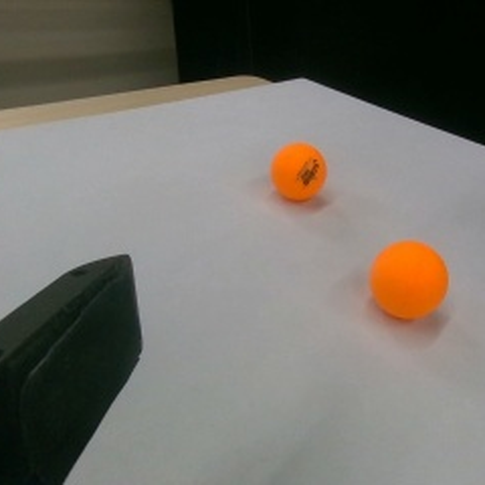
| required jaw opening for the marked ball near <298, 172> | 0.038 metres |
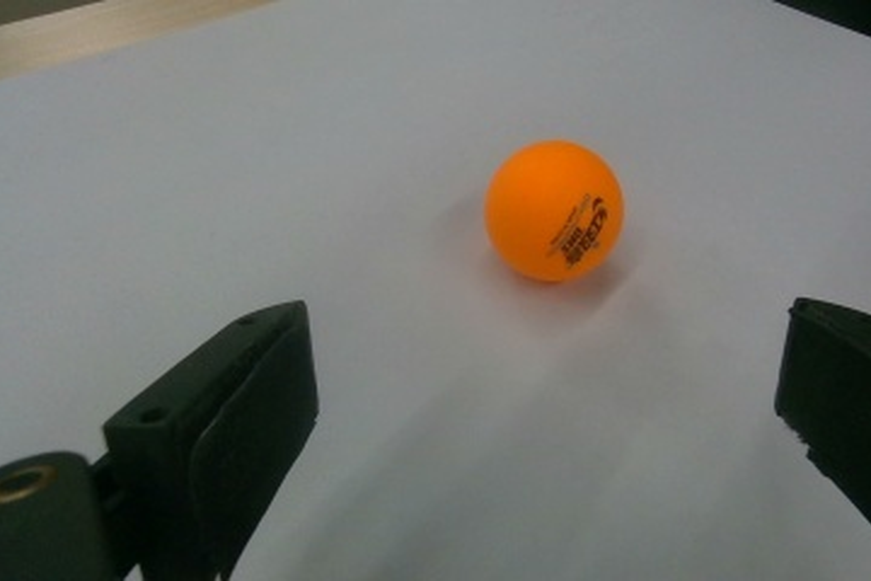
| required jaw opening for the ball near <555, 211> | 0.038 metres |
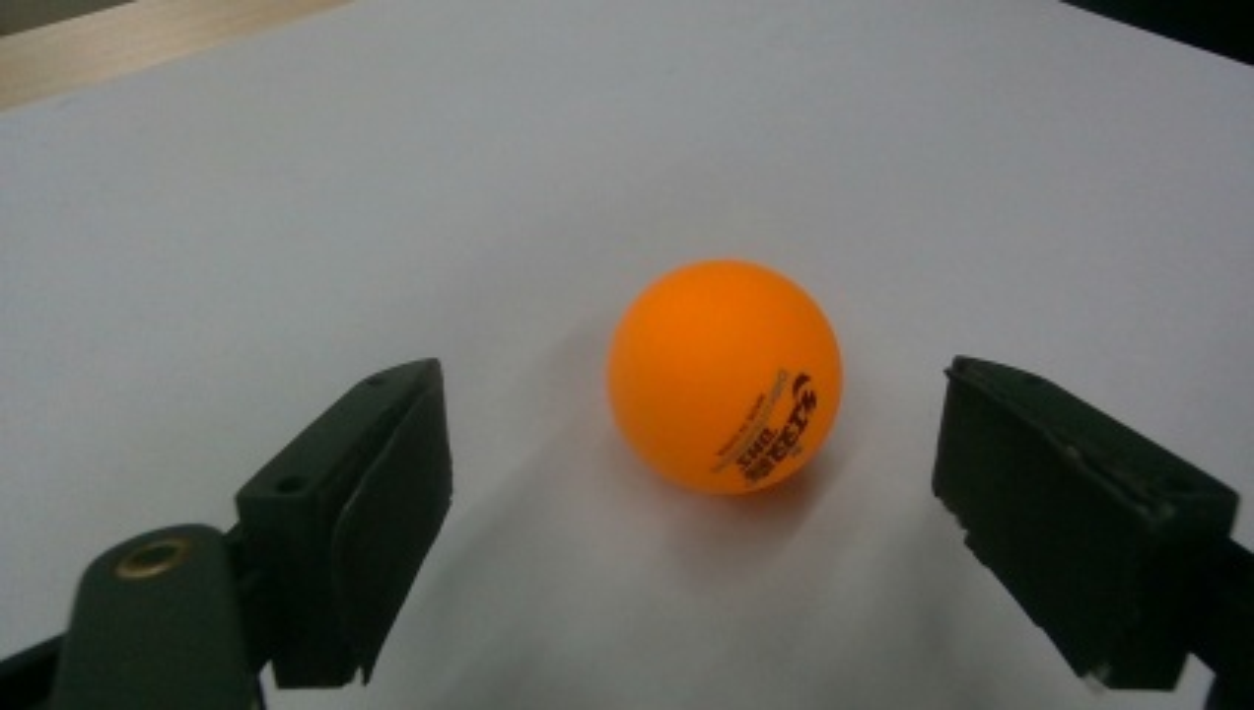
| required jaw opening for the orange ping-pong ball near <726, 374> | 0.037 metres |
